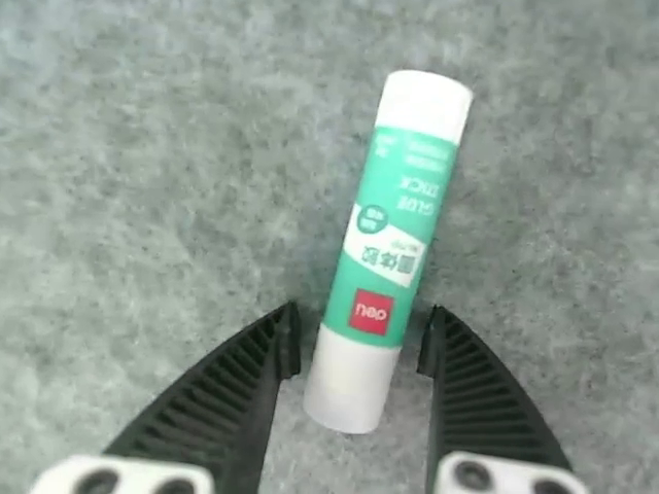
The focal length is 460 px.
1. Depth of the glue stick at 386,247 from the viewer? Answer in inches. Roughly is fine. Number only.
4
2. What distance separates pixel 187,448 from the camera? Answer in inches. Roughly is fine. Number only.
3
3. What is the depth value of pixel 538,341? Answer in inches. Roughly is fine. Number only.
5
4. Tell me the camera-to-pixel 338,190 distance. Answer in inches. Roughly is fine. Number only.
5
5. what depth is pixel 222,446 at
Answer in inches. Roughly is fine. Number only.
3
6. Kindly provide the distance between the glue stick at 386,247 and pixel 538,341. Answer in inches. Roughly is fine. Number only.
2
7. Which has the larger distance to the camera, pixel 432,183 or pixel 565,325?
pixel 565,325
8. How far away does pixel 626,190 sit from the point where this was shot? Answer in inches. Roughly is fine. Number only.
5
